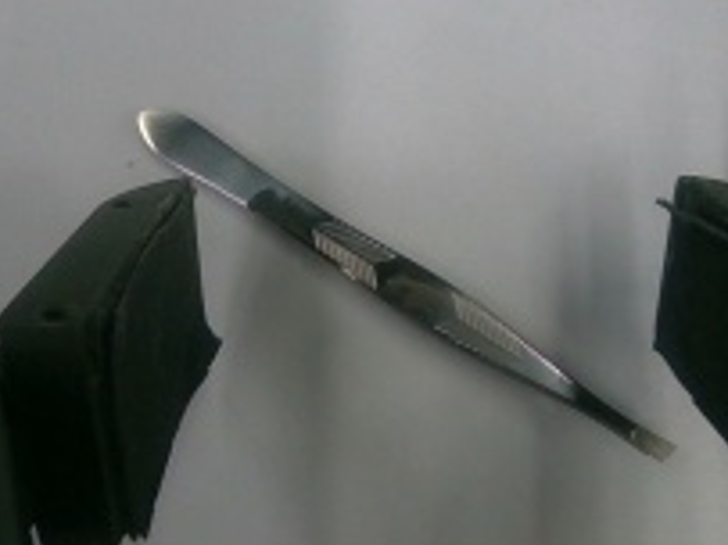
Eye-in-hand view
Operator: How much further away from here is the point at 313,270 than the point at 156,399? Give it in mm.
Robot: 32
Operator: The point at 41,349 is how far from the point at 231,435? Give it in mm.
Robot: 49
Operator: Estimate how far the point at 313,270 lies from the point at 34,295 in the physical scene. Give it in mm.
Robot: 48
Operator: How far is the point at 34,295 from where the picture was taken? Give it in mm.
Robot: 72
